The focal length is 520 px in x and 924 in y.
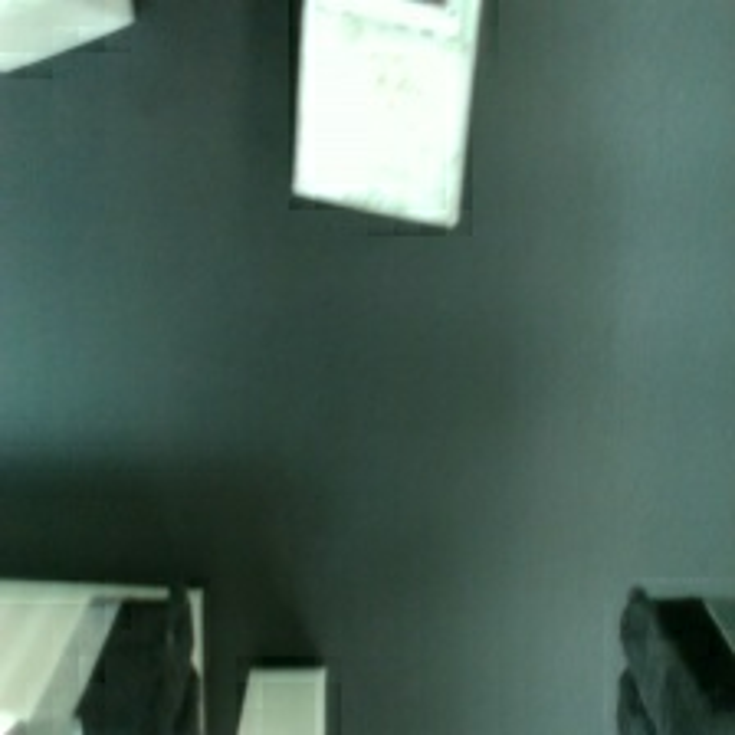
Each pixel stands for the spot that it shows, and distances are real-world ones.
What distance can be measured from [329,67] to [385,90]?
11 millimetres

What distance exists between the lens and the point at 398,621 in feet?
0.464

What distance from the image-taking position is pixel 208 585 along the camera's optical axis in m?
0.138

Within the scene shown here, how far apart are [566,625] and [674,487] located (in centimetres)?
3.5

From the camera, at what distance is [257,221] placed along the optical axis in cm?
12.6

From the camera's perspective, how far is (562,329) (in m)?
0.132

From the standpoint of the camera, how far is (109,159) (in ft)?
0.401

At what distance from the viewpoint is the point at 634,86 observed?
12.5 centimetres

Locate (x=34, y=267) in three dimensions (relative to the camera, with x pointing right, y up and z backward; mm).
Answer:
(-81, 13, -125)

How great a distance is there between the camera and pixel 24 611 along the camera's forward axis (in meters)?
0.133

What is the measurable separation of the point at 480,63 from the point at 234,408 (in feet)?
0.252

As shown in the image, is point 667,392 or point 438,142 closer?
point 438,142

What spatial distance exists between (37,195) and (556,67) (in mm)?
124

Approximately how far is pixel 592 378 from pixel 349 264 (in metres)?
0.065

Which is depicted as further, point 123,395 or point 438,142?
point 123,395

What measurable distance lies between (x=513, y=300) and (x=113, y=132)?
0.099m

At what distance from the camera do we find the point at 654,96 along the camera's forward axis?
0.125 m

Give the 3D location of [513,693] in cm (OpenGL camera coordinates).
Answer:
(3.9, -5.2, -14.5)

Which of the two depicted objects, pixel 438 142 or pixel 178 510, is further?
pixel 178 510

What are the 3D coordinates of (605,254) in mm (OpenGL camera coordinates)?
(58, 15, -130)

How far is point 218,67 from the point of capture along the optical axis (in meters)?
0.121
